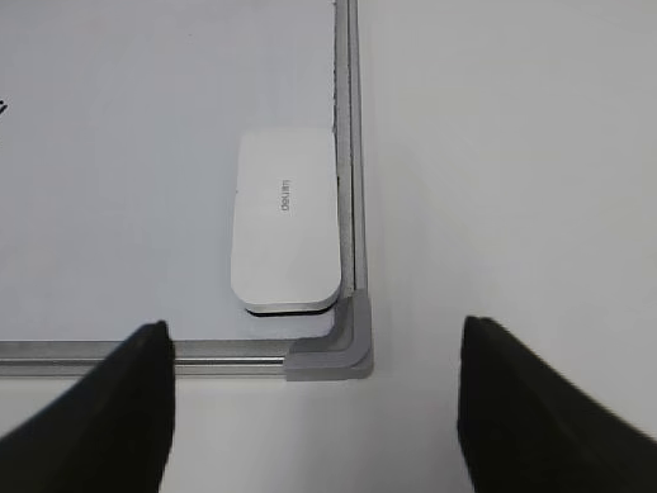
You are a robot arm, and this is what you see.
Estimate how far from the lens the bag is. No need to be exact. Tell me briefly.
This photo doesn't show any bag.
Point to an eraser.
column 286, row 219
